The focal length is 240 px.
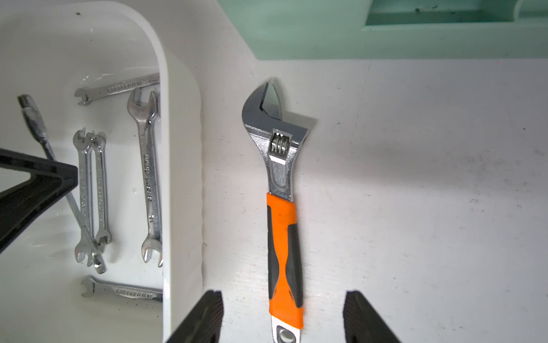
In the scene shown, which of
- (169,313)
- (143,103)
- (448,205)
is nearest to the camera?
(169,313)

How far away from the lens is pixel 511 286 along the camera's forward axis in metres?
0.170

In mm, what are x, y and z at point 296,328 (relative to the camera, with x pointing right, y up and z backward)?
(18, -116, -188)

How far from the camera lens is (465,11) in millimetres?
160

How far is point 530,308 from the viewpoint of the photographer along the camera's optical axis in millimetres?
168

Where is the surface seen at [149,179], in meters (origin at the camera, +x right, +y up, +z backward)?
(-0.113, -0.007, -0.216)

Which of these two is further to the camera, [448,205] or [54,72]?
[54,72]

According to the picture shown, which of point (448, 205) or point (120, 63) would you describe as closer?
point (448, 205)

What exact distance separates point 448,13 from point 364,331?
0.646 feet

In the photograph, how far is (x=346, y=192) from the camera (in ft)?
0.615

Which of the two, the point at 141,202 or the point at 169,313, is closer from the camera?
the point at 169,313

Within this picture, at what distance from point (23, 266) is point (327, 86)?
29.2 cm

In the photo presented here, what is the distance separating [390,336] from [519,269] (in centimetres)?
17.5

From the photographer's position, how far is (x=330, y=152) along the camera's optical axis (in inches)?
7.42

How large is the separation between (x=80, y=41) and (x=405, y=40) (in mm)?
252

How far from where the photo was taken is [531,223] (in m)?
0.166

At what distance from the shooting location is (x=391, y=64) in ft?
0.583

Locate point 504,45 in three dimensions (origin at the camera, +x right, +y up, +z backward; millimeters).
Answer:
(147, 75, -148)

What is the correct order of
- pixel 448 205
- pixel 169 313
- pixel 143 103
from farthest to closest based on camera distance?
pixel 143 103 > pixel 448 205 > pixel 169 313

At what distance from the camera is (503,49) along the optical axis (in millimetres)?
153

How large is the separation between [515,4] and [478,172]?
9.7cm

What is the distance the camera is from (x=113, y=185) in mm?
225

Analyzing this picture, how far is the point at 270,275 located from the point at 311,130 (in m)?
0.114
